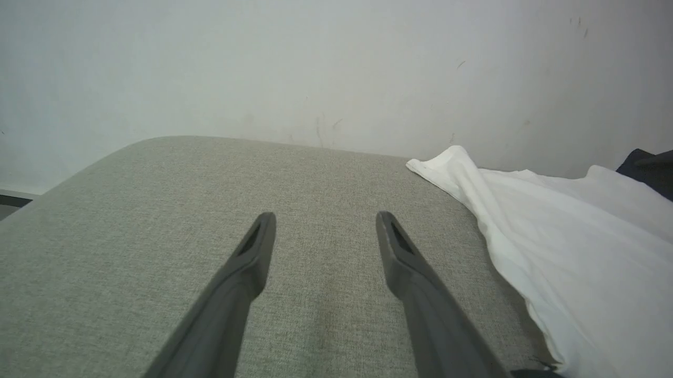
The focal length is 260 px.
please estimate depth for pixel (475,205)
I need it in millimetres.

Close to 238 millimetres.

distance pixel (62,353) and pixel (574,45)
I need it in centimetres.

67.1 centimetres or so.

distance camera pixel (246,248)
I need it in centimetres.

Depth: 8.4 centimetres.

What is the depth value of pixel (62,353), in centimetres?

It's about 13.5 centimetres away.

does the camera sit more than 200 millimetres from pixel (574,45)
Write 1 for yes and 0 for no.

1

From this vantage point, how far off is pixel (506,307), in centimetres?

It's 16.8 centimetres away.

